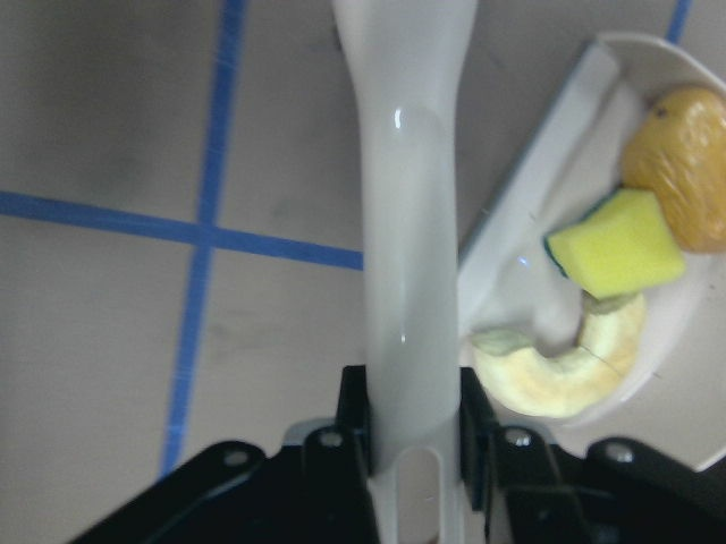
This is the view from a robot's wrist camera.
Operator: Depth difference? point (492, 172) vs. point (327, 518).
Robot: It's 206 millimetres farther away.
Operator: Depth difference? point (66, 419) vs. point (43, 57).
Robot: It's 46 millimetres farther away.
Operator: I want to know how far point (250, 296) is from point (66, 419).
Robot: Around 106 millimetres.
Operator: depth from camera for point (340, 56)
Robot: It's about 245 millimetres away.
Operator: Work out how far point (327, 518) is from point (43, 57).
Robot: That's roughly 217 millimetres.
